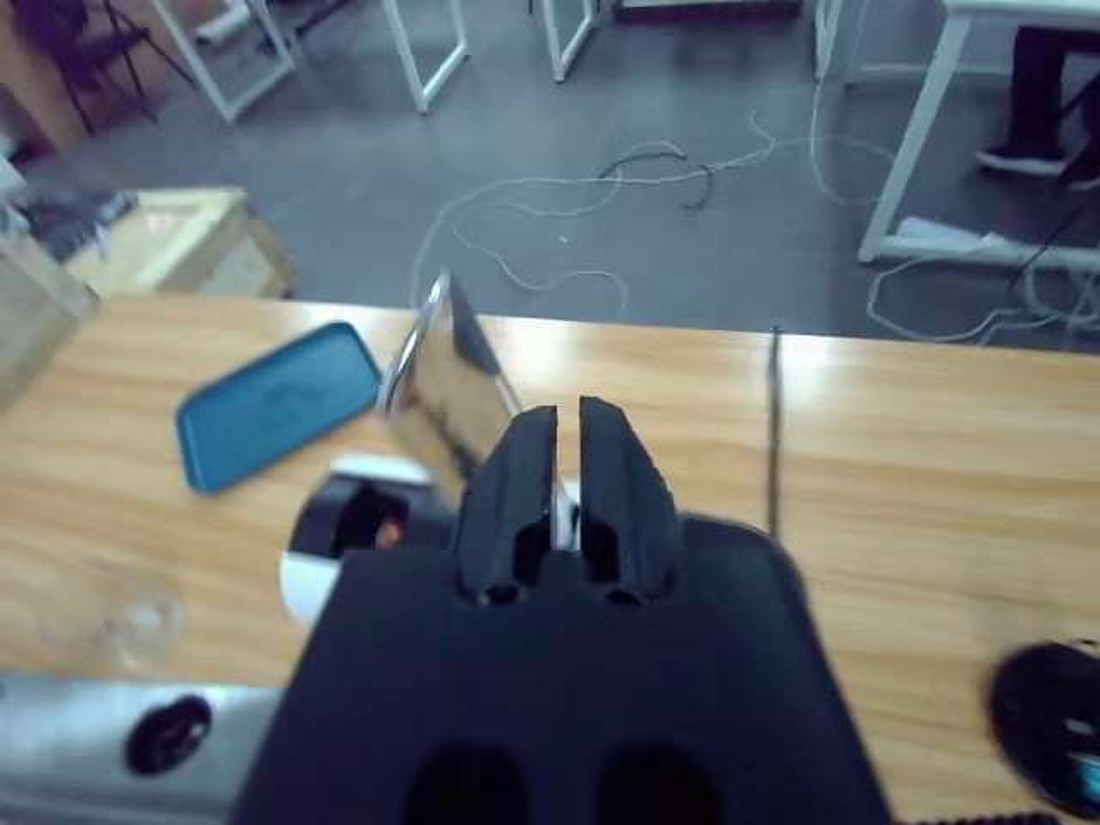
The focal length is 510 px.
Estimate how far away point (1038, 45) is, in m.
1.533
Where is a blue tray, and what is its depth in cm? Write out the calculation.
Position in the image: (253, 416)
Edge pixels: (183, 455), (368, 353)
Size in the image = sqrt((368 - 183)^2 + (455 - 353)^2) = 211 px
Real size: about 24.1 cm
Depth = focal length * real size / size in the image = 510 * 24.1 / 211 = 58.3 cm
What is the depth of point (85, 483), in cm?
59.6
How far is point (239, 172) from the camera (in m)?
2.700
